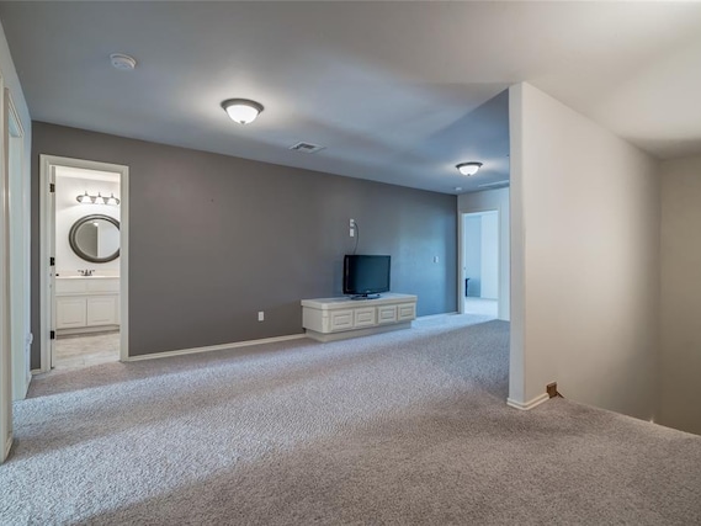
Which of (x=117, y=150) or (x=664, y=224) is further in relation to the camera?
(x=664, y=224)

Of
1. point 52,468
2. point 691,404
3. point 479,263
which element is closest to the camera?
point 52,468

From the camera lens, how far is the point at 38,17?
2019 millimetres

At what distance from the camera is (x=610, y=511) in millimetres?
1686

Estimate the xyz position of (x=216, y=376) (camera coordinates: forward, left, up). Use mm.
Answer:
(3492, 1291, -1086)

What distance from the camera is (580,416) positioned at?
8.80 feet

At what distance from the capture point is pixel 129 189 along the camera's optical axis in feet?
13.1

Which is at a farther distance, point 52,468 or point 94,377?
point 94,377

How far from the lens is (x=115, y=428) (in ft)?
7.95

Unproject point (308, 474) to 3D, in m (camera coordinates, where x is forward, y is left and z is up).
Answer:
(1.92, 0.22, -1.11)

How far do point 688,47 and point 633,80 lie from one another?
442 millimetres

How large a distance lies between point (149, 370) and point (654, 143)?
6.04 metres

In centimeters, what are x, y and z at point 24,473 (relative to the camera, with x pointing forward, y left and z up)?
(189, 172, -111)

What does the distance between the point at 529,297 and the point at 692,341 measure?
364cm

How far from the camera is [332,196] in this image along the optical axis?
5.72 m

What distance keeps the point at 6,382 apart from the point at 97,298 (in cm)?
396

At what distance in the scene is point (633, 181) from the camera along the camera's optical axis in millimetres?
4282

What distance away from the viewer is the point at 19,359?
2.87 meters

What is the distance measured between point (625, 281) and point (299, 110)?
3.90 meters

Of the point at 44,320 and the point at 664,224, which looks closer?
the point at 44,320

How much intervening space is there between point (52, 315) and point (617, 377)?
236 inches

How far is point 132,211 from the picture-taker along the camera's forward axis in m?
4.01

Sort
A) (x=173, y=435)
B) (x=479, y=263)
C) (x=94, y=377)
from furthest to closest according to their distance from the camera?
1. (x=479, y=263)
2. (x=94, y=377)
3. (x=173, y=435)
